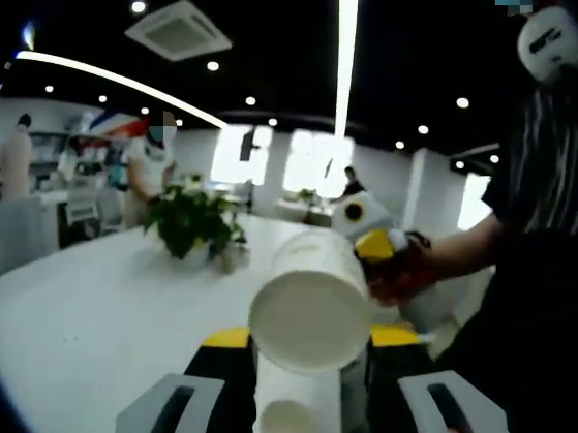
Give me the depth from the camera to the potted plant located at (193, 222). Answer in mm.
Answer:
The depth is 701 millimetres.
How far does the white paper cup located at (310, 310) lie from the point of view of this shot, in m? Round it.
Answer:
The white paper cup located at (310, 310) sits about 0.08 metres away.
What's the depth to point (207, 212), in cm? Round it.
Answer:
Looks like 74 centimetres.
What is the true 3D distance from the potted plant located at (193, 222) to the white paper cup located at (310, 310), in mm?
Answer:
My estimate is 702 millimetres.
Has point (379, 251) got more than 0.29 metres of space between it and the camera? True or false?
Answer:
false
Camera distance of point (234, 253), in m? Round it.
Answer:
Approximately 0.83 metres.
